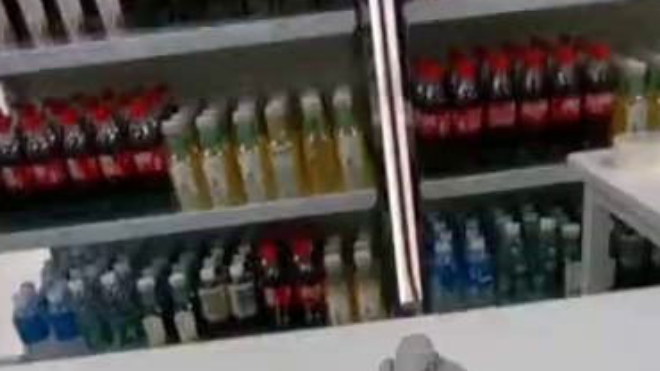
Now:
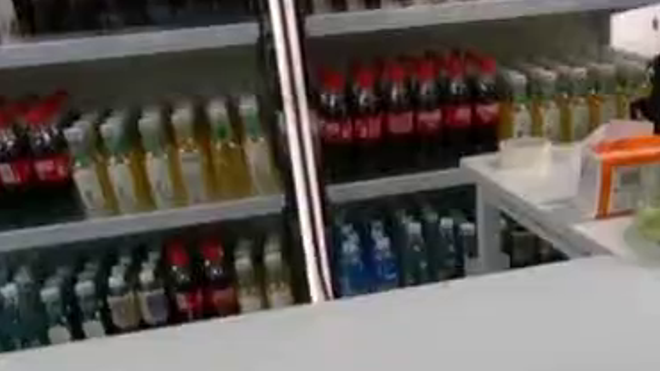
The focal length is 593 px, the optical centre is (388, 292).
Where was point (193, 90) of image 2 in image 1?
[289, 81]
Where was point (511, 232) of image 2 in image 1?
[620, 236]
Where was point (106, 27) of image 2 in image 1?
[205, 19]
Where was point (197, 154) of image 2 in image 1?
[289, 147]
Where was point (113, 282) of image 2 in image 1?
[204, 274]
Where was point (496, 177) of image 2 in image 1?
[609, 176]
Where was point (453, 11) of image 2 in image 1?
out of view
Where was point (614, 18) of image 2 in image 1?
out of view
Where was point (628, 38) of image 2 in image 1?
out of view
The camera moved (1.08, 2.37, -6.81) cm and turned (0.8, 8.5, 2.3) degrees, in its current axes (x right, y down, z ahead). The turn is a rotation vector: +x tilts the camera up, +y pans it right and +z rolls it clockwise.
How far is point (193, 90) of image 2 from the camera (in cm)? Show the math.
In image 1: (289, 81)
Lens distortion: small
Without the rotation = (289, 81) rotated by (-0.8, -8.5, -2.3) degrees = (188, 89)
Disparity in x = 188 - 193 = -5 px, too small to triangulate
Depth by eye ≈ 153.3 cm
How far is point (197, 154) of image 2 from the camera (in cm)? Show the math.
In image 1: (289, 147)
Lens distortion: small
Without the rotation = (289, 147) rotated by (-0.8, -8.5, -2.3) degrees = (190, 157)
Disparity in x = 190 - 197 = -7 px, too small to triangulate
Depth by eye ≈ 127.3 cm
